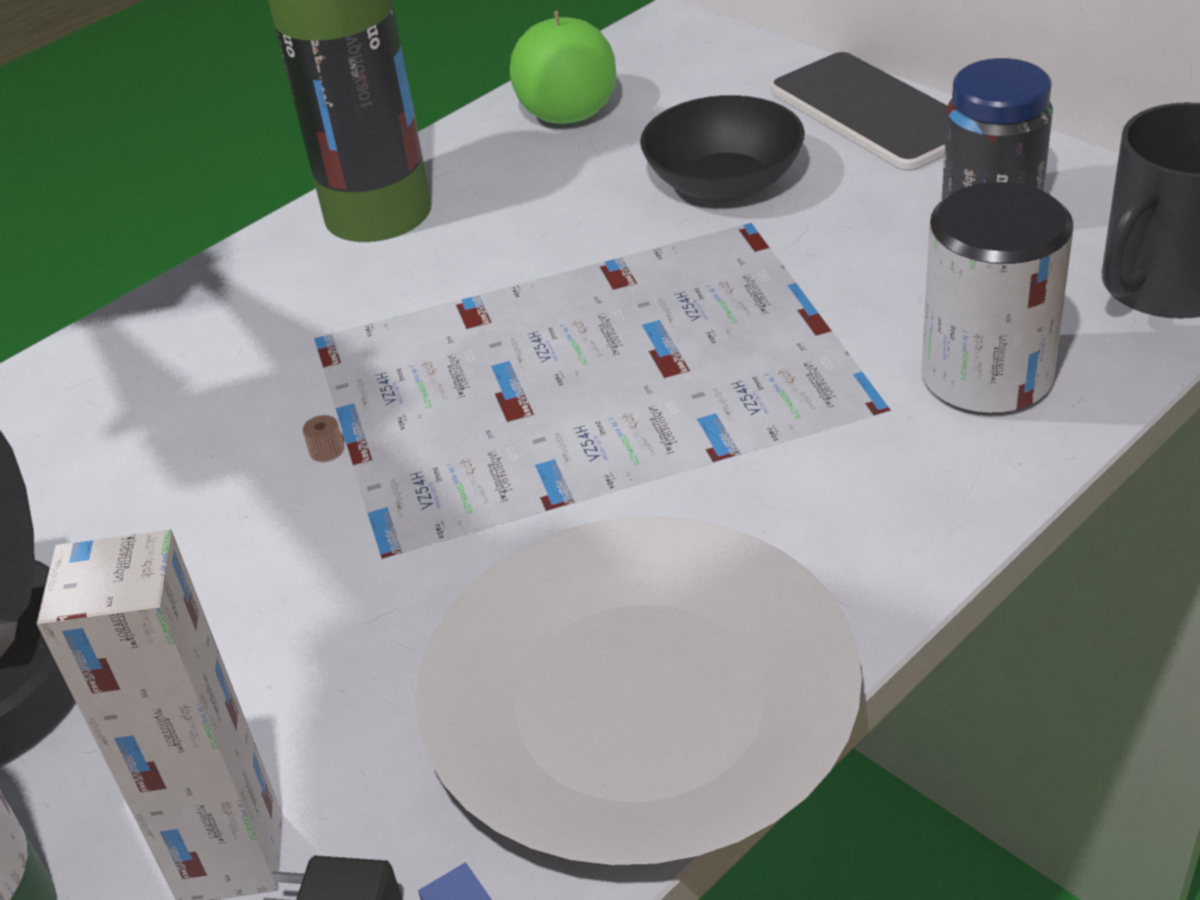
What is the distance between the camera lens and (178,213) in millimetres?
2699

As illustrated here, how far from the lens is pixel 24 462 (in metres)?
0.915

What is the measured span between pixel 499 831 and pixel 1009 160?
535 mm

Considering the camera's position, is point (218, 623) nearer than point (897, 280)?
Yes

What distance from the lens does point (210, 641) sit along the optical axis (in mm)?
622

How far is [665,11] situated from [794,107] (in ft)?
0.634

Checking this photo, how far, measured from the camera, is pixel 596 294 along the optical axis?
986 millimetres

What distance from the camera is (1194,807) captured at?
1.358m

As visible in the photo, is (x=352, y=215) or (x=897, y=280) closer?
(x=897, y=280)

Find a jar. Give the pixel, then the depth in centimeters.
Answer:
(997, 125), 94.2 centimeters

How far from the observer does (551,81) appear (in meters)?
1.101

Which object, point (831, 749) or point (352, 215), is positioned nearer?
point (831, 749)

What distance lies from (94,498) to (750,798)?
43.0cm

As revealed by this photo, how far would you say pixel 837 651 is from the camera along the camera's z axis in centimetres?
72.5

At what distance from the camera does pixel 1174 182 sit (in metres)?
0.858

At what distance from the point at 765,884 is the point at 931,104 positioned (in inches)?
33.92

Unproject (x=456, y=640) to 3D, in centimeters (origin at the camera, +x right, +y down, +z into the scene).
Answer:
(-7.0, 9.3, 75.4)

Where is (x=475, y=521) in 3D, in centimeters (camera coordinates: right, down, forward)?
(-6.8, 3.9, 84.1)

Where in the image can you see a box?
[163, 712]
